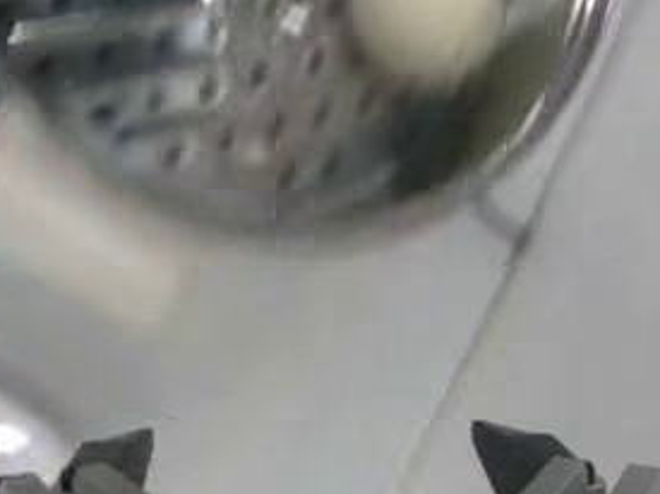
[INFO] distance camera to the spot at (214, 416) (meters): 0.50
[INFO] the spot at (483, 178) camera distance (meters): 0.32
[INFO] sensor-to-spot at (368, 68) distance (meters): 0.37
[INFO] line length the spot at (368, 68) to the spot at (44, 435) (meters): 0.27
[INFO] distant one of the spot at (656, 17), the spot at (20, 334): spot at (656, 17)
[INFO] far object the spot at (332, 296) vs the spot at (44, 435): spot at (332, 296)
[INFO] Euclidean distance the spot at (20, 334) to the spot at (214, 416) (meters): 0.13
